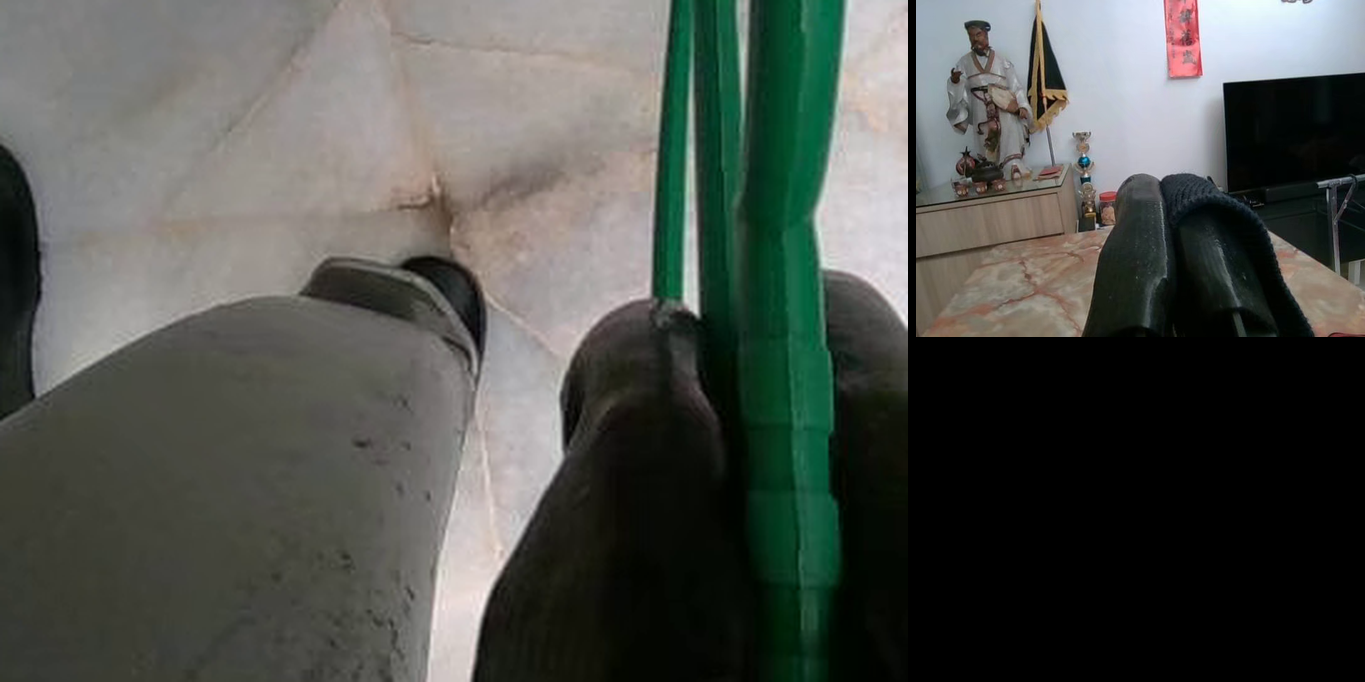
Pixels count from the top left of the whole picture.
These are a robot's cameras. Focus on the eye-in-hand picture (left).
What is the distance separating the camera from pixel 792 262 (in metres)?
0.064

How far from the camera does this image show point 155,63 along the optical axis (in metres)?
0.597

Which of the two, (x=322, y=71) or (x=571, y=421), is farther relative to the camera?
(x=322, y=71)

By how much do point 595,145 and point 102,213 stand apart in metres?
0.287

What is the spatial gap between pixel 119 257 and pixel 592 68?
0.969 ft

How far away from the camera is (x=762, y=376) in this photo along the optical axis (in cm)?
6.3

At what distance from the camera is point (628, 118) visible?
578 millimetres

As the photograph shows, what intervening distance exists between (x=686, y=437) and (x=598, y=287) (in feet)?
1.757

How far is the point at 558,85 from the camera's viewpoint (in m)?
0.578

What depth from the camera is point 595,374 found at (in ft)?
0.239

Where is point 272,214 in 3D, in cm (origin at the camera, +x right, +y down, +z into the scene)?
(-10.3, -7.3, 60.3)

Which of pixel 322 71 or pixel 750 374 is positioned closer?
pixel 750 374

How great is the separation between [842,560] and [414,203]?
1.790ft

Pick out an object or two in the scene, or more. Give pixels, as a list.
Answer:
- green hanger (796,50)

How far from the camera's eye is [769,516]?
60 millimetres

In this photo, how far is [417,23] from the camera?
0.581 m

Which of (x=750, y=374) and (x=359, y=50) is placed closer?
(x=750, y=374)

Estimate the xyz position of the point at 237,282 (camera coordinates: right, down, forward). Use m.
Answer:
(-0.124, -0.034, 0.610)
